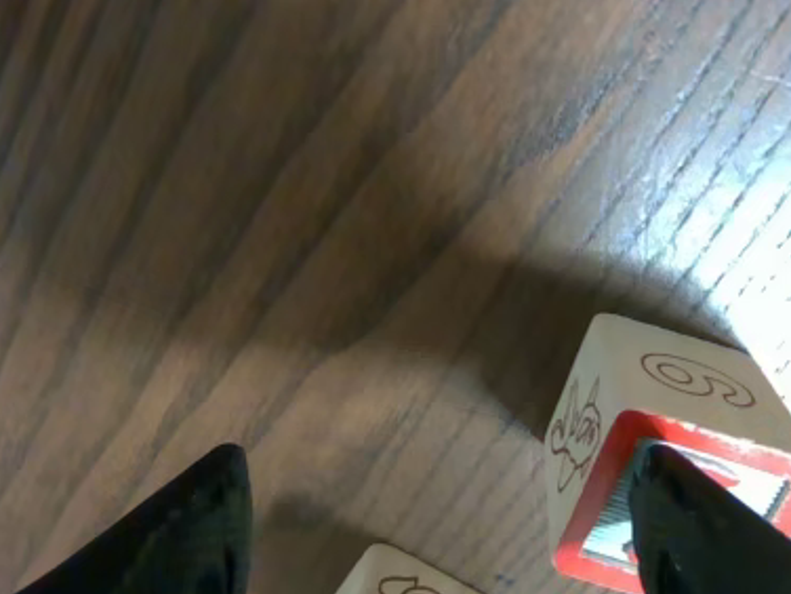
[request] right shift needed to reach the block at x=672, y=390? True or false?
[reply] True
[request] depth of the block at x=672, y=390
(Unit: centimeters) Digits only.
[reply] 10.0
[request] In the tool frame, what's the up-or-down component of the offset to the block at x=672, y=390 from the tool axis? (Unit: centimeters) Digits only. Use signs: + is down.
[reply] -0.9
